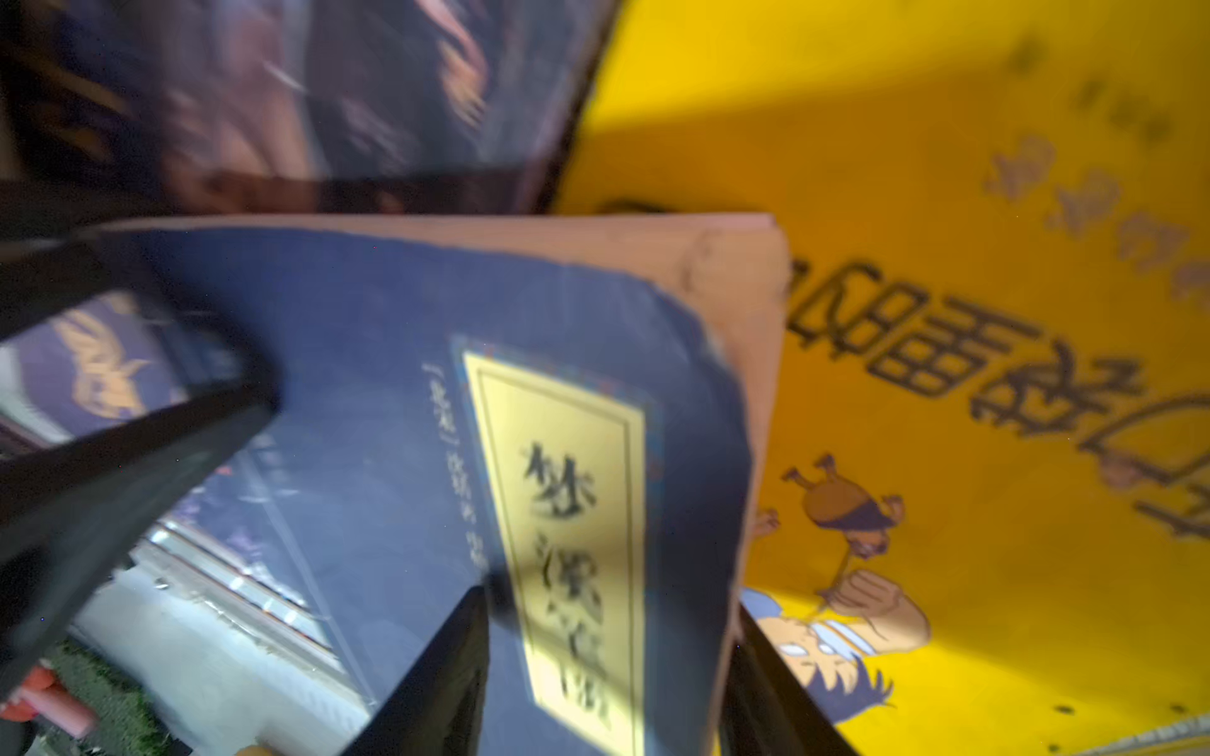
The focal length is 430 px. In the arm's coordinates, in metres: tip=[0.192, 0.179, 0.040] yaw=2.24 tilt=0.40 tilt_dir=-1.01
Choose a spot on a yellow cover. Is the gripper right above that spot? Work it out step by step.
Yellow cover: at (982, 458)
Spot straight below the gripper: (589, 611)
Error right in the picture ≈ 0.063 m
Error up in the picture ≈ 0.042 m
Picture right, in the arm's axes = (cos(yaw), sin(yaw)) = (cos(2.24), sin(2.24)) = (-0.620, 0.784)
Picture up, in the arm's axes = (-sin(yaw), cos(yaw)) = (-0.784, -0.620)
Move = error right · picture right + error up · picture up = 0.063 · (-0.620, 0.784) + 0.042 · (-0.784, -0.620) = (-0.072, 0.023) m
New position = tip + move = (0.192, 0.179) + (-0.072, 0.023) = (0.120, 0.202) m
Distance to move = √((-0.072)² + 0.023²) = 0.076 m
Lined up (within 0.02 m)? 0.076 ≥ 0.02, so no
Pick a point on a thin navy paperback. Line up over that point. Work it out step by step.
Thin navy paperback: at (366, 405)
Spot straight below the gripper: (589, 611)
Error right in the picture ≈ -0.044 m
Error up in the picture ≈ 0.044 m
Picture right, in the arm's axes = (cos(yaw), sin(yaw)) = (cos(2.24), sin(2.24)) = (-0.620, 0.784)
Picture up, in the arm's axes = (-sin(yaw), cos(yaw)) = (-0.784, -0.620)
Move = error right · picture right + error up · picture up = -0.044 · (-0.620, 0.784) + 0.044 · (-0.784, -0.620) = (-0.007, -0.062) m
New position = tip + move = (0.192, 0.179) + (-0.007, -0.062) = (0.185, 0.117) m
Distance to move = √((-0.007)² + (-0.062)²) = 0.062 m
Lined up already (within 0.02 m)? 0.062 ≥ 0.02, so no
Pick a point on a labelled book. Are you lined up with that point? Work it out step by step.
Labelled book: at (405, 405)
Spot straight below the gripper: (589, 611)
Error right in the picture ≈ -0.033 m
Error up in the picture ≈ 0.047 m
Picture right, in the arm's axes = (cos(yaw), sin(yaw)) = (cos(2.24), sin(2.24)) = (-0.620, 0.784)
Picture up, in the arm's axes = (-sin(yaw), cos(yaw)) = (-0.784, -0.620)
Move = error right · picture right + error up · picture up = -0.033 · (-0.620, 0.784) + 0.047 · (-0.784, -0.620) = (-0.016, -0.055) m
New position = tip + move = (0.192, 0.179) + (-0.016, -0.055) = (0.176, 0.124) m
Distance to move = √((-0.016)² + (-0.055)²) = 0.057 m
Lined up (within 0.02 m)? 0.057 ≥ 0.02, so no
